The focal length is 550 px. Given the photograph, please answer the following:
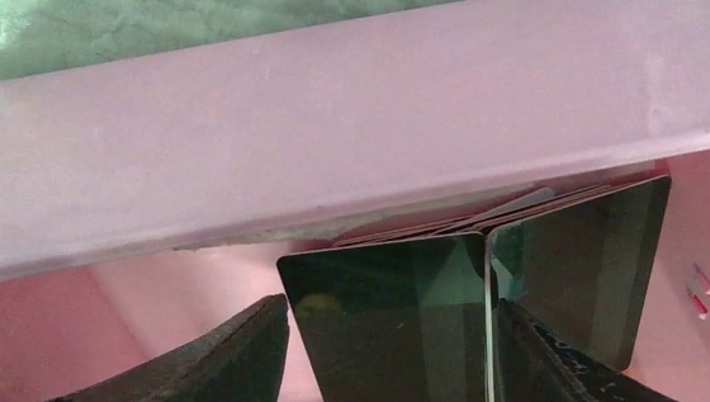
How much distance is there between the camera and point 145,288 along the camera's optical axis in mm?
159

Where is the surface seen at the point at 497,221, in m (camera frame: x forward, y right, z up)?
(0.141, 0.038, -0.005)

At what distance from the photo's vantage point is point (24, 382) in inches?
4.98

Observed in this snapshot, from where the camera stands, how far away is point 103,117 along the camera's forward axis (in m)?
0.105

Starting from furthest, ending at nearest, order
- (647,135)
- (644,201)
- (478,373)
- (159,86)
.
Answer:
(478,373), (644,201), (159,86), (647,135)

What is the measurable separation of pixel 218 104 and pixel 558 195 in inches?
3.44

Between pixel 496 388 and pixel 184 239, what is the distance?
0.140 m

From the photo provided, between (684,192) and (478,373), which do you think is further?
(478,373)

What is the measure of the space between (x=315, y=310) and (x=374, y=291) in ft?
0.059

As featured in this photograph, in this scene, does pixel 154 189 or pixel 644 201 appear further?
pixel 644 201

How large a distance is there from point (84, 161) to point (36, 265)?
2.3 cm

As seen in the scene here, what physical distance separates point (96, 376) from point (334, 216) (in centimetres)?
11.0

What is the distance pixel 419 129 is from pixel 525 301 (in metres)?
0.095

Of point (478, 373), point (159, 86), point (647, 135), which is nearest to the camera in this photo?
point (647, 135)

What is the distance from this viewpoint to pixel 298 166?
0.079 meters

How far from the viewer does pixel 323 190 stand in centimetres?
7.3

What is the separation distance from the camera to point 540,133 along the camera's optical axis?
74 millimetres

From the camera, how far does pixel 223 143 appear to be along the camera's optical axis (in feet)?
0.290

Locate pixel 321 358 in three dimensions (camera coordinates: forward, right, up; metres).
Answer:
(0.166, -0.010, -0.048)

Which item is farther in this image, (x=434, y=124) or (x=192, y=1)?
(x=192, y=1)

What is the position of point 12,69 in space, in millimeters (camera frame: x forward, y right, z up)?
(128, -73, 28)

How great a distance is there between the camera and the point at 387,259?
0.146 metres

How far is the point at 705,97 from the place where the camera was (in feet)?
0.241
